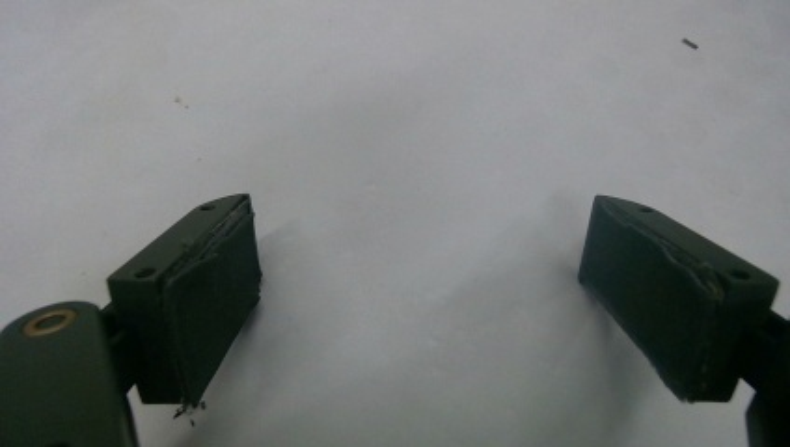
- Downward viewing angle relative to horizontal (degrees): 66
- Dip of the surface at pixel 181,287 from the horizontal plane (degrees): 80
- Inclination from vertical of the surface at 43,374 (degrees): 53
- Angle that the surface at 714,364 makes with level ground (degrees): 43
